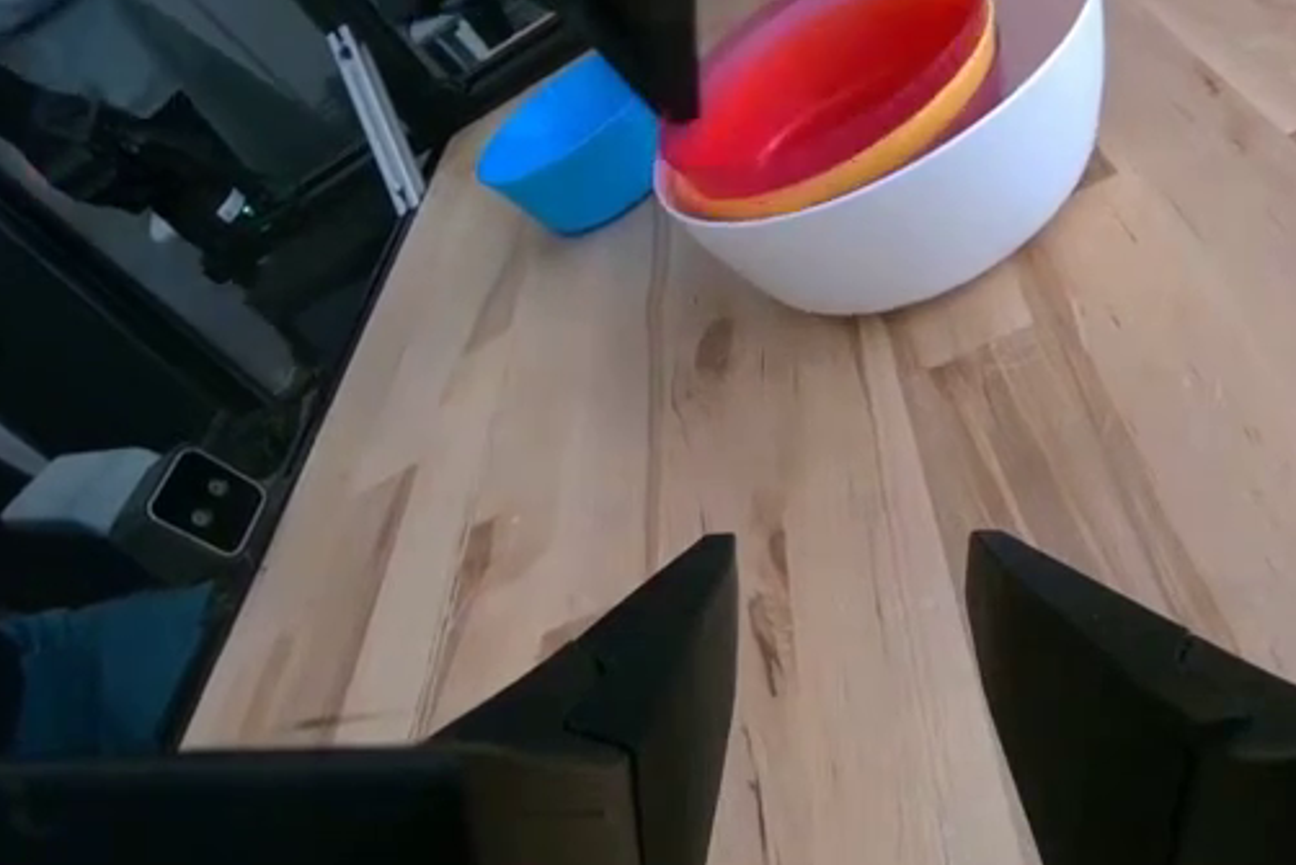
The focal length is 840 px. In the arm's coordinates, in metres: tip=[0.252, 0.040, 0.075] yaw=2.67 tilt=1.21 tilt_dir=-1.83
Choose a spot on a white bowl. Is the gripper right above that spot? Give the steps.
White bowl: at (863, 254)
Going straight down, the gripper lands at: (1061, 809)
Error right in the picture ≈ -0.011 m
Error up in the picture ≈ 0.152 m
Picture right, in the arm's axes = (cos(yaw), sin(yaw)) = (cos(2.67), sin(2.67)) = (-0.891, 0.454)
Picture up, in the arm's axes = (-sin(yaw), cos(yaw)) = (-0.454, -0.891)
Move = error right × picture right + error up × picture up = -0.011 × (-0.891, 0.454) + 0.152 × (-0.454, -0.891) = (-0.059, -0.140) m
Goal = tip + move = (0.252, 0.040) + (-0.059, -0.140) = (0.193, -0.100) m
Length of the move = √((-0.059)² + (-0.140)²) = 0.152 m
Lined up (within 0.02 m)? 0.152 ≥ 0.02, so no
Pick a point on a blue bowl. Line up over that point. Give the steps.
Blue bowl: at (566, 161)
Going straight down, the gripper lands at: (1061, 809)
Error right in the picture ≈ -0.147 m
Error up in the picture ≈ 0.310 m
Picture right, in the arm's axes = (cos(yaw), sin(yaw)) = (cos(2.67), sin(2.67)) = (-0.891, 0.454)
Picture up, in the arm's axes = (-sin(yaw), cos(yaw)) = (-0.454, -0.891)
Move = error right × picture right + error up × picture up = -0.147 × (-0.891, 0.454) + 0.310 × (-0.454, -0.891) = (-0.010, -0.343) m
Goal = tip + move = (0.252, 0.040) + (-0.010, -0.343) = (0.242, -0.303) m
Length of the move = √((-0.010)² + (-0.343)²) = 0.343 m
Lined up before moving (within 0.02 m)? 0.343 ≥ 0.02, so no
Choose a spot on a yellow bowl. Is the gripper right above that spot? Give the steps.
Yellow bowl: at (920, 130)
Going straight down, the gripper lands at: (1061, 809)
Error right in the picture ≈ 0.018 m (as if seen from straight overhead; perspective puts the point's pixel left of the landing spot)
Error up in the picture ≈ 0.162 m
Picture right, in the arm's axes = (cos(yaw), sin(yaw)) = (cos(2.67), sin(2.67)) = (-0.891, 0.454)
Picture up, in the arm's axes = (-sin(yaw), cos(yaw)) = (-0.454, -0.891)
Move = error right × picture right + error up × picture up = 0.018 × (-0.891, 0.454) + 0.162 × (-0.454, -0.891) = (-0.090, -0.136) m
Goal = tip + move = (0.252, 0.040) + (-0.090, -0.136) = (0.162, -0.096) m
Length of the move = √((-0.090)² + (-0.136)²) = 0.163 m
Lined up (within 0.02 m)? 0.163 ≥ 0.02, so no
